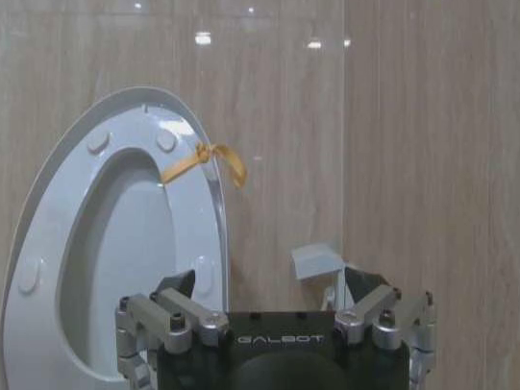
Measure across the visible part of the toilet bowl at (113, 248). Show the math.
True size ≈ 38.0 cm
Edges: (12, 248), (226, 248)
Apparent size = 226 - 12 = 214 px
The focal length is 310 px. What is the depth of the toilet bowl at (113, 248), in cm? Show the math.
Distance from the camera = focal length · true size / apparent size = 310 · 38.0 / 214 = 55.0 cm
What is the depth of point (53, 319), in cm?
50.8
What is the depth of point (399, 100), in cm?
51.1
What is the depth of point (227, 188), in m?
0.841
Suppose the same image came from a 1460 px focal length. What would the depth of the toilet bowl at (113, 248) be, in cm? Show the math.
Distance from the camera = focal length · true size / apparent size = 1460 · 38.0 / 214 = 259.3 cm
